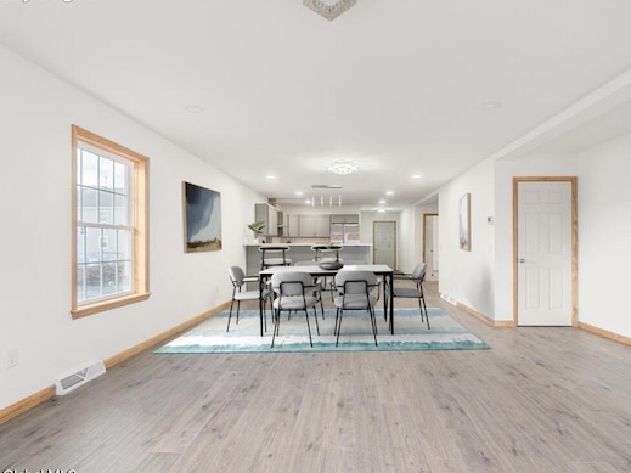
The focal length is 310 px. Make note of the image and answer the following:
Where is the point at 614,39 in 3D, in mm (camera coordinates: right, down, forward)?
(1833, -1205, 1751)

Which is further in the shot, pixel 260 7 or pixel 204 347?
pixel 204 347

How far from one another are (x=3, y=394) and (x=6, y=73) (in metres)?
2.10

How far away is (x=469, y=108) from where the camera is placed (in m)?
2.77

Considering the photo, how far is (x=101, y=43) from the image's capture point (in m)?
2.09

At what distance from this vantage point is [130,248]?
3565 mm

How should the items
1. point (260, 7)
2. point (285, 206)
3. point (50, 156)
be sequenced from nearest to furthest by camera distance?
point (260, 7)
point (50, 156)
point (285, 206)

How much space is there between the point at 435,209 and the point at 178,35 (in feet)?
29.2

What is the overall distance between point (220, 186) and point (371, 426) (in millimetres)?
4582

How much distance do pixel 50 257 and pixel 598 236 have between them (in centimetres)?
572

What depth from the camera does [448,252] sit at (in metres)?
6.32

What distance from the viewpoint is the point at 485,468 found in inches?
60.4

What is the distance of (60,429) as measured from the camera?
2.10 meters

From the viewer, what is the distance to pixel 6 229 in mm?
2238

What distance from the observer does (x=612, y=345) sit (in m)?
3.21

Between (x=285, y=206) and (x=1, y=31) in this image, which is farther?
(x=285, y=206)

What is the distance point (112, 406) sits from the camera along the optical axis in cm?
236

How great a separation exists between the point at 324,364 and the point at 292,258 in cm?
443

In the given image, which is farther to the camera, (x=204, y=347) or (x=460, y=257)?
(x=460, y=257)

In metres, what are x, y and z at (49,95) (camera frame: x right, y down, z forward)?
(-1.98, -1.06, 2.54)

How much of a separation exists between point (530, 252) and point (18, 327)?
531 centimetres

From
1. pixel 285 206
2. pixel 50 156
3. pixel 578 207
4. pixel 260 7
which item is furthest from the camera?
pixel 285 206

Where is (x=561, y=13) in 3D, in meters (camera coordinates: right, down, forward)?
(1.35, -1.22, 1.59)
